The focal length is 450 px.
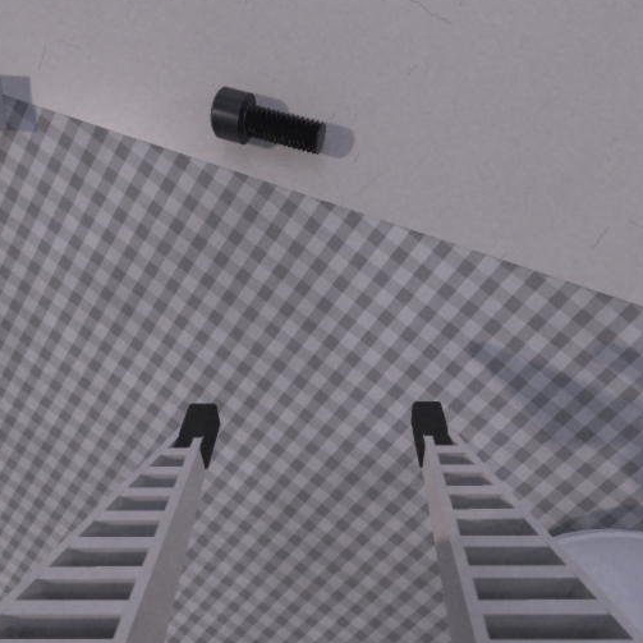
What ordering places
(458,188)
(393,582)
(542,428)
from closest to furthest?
1. (458,188)
2. (542,428)
3. (393,582)

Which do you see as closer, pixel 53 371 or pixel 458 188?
pixel 458 188

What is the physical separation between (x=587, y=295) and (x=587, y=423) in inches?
2.89

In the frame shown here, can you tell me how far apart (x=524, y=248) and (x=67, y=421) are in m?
0.313

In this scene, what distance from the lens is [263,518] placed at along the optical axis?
30.8 centimetres

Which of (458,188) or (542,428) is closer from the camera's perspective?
(458,188)

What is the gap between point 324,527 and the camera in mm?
301

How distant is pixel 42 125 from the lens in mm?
264

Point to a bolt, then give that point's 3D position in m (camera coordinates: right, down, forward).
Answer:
[262, 123], at (-0.029, -0.097, 0.221)

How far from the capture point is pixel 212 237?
26.3cm

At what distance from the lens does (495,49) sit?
21.2 cm

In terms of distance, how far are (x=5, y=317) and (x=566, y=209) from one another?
1.135 feet

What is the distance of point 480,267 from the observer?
240mm

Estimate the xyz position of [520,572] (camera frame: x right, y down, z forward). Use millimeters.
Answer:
(40, 50, 90)

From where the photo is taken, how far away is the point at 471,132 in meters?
0.223

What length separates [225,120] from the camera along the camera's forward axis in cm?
21.9

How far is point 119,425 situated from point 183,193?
0.534ft

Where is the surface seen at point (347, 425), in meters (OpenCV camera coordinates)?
(0.016, 0.064, 0.279)
